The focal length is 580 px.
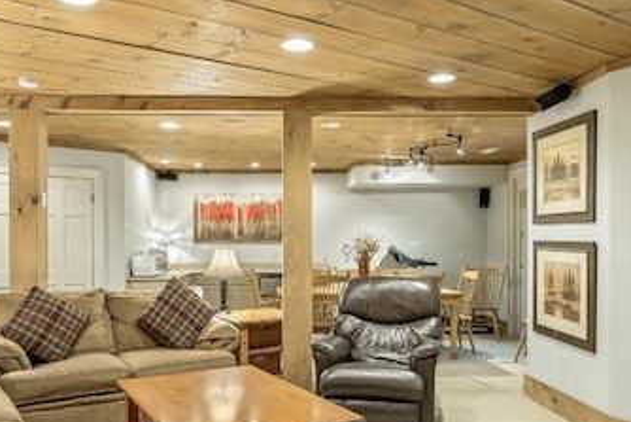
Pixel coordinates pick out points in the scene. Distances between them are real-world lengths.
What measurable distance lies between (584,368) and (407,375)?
1.17m

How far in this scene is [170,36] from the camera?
9.87 feet

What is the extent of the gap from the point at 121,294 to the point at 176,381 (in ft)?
5.05

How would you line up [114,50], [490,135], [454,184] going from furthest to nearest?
[454,184] → [490,135] → [114,50]

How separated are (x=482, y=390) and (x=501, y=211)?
12.4 feet

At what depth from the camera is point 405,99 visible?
4.33 m

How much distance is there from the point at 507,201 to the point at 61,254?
557 cm

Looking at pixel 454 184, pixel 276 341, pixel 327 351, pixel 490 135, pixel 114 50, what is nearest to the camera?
pixel 114 50

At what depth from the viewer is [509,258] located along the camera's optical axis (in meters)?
7.70

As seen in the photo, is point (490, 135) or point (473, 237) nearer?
point (490, 135)

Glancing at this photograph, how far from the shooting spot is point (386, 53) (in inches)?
132

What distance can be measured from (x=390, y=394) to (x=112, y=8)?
102 inches

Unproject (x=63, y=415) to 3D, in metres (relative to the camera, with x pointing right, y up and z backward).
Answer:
(-1.49, -1.21, -3.23)

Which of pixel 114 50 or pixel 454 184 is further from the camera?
pixel 454 184

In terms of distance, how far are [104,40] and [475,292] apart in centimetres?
522

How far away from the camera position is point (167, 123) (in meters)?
5.20

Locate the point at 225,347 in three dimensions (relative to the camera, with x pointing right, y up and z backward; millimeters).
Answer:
(-663, -1002, -4134)

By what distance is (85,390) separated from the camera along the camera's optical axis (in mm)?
3337

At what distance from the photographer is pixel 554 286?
4133mm

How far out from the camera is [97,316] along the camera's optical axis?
4025 millimetres

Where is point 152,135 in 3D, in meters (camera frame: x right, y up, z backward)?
(-1.62, 0.73, -5.69)

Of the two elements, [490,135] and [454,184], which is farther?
[454,184]

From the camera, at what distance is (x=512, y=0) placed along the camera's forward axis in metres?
2.66
